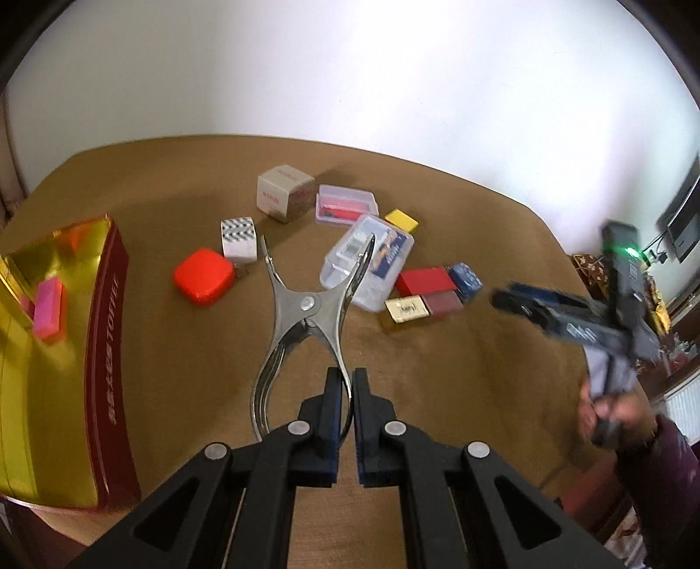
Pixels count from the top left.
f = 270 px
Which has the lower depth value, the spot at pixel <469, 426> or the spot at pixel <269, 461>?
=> The spot at pixel <269, 461>
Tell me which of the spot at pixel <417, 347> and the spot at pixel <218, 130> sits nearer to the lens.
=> The spot at pixel <417, 347>
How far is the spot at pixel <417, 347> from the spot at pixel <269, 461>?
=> 20.5 centimeters
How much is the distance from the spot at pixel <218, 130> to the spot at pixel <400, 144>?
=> 36.1 centimeters
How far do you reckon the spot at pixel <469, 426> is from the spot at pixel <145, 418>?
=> 27.0 centimeters
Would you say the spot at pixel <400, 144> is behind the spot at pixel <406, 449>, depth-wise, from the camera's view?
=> Yes
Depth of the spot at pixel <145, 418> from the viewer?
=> 14.4 centimeters
